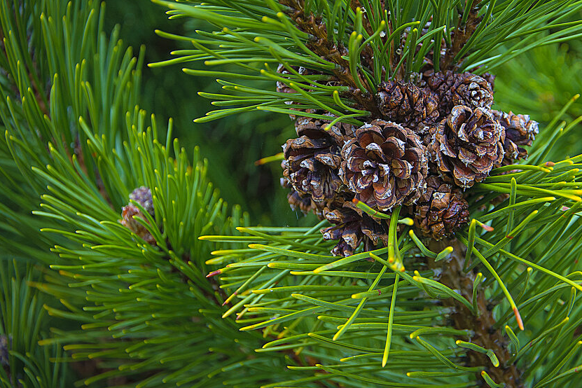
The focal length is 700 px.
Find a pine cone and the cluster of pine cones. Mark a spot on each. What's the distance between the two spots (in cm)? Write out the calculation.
Pine cone: pixel (384, 165), depth ≈ 26.0 cm
Cluster of pine cones: pixel (403, 158), depth ≈ 26.5 cm
Gap in the image plane ≈ 0.7 cm
Depth gap = 26.5 - 26.0 = 0.5 cm
Total distance = sqrt(gap in the image plane^2 + depth gap^2) = sqrt(0.7^2 + 0.5^2) = 0.9 cm
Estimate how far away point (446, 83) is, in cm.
29.1
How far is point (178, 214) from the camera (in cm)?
33.0
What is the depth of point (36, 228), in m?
0.367
